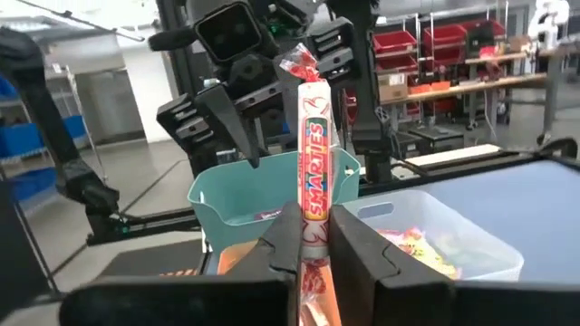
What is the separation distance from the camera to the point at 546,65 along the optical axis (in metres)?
2.913

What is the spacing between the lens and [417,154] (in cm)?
223.5

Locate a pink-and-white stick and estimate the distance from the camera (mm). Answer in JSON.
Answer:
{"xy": [314, 154], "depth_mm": 102}

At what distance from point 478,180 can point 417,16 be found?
4474mm

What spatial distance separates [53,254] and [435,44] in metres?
4.956

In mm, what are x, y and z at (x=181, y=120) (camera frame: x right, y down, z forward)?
(-99, -39, 264)

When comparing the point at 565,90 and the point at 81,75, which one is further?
the point at 81,75

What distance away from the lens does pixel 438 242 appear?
15.97 inches

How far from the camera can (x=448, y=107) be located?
429.6cm

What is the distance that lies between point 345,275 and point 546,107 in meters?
3.923

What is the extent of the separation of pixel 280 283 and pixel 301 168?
0.069m

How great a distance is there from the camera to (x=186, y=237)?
91.05 inches

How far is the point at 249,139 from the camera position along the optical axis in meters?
0.220

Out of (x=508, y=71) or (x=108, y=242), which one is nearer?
(x=108, y=242)

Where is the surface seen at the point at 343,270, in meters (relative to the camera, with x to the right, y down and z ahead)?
(0.014, 0.029, 0.081)

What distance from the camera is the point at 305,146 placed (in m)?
0.103

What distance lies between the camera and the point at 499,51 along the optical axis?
3.405 m

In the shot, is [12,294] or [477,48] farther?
[477,48]
